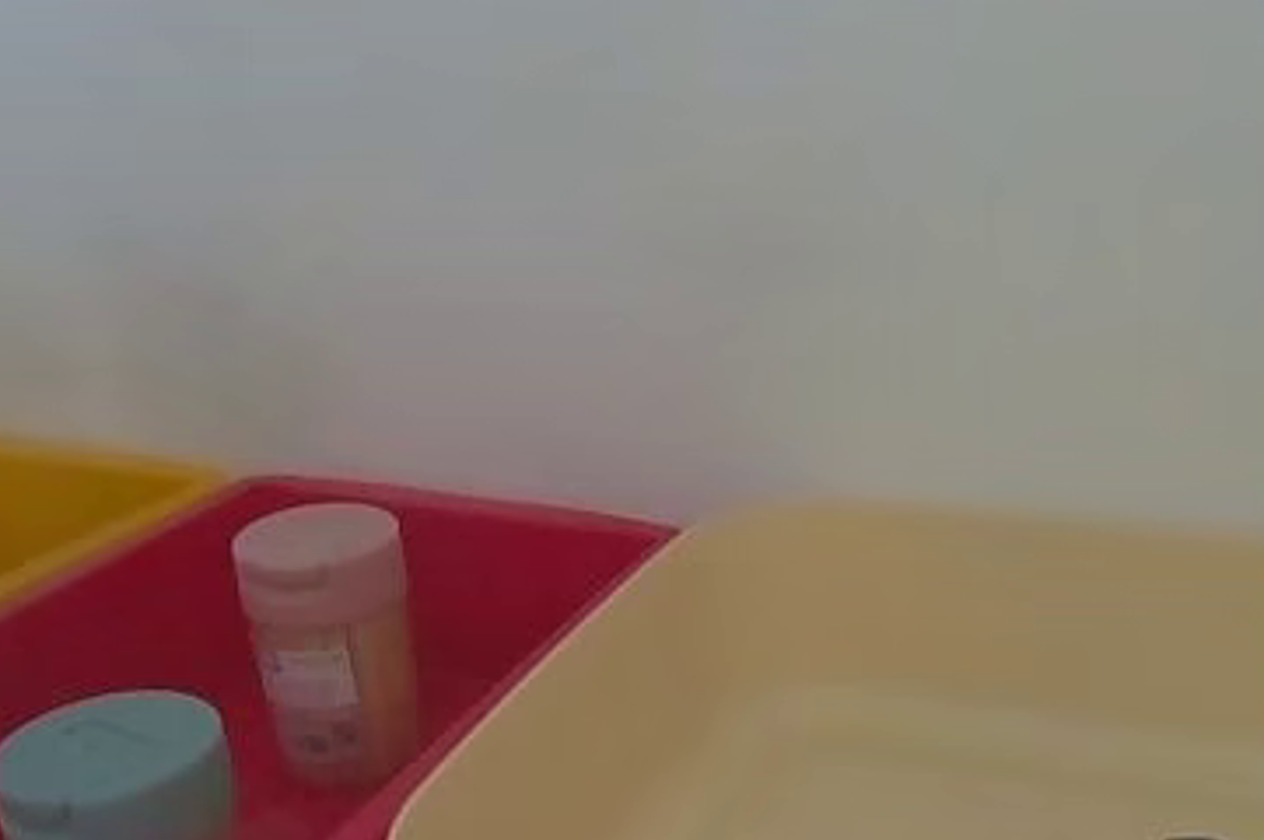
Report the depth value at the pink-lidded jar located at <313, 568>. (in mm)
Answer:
402 mm or so.
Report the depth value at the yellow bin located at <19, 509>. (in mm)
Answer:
531 mm or so.
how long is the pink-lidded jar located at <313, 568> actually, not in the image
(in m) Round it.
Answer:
About 0.09 m, I think.
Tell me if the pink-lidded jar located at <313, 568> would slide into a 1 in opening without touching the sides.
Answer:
No.
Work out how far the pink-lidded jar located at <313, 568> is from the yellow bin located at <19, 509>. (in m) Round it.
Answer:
I get 0.21 m.
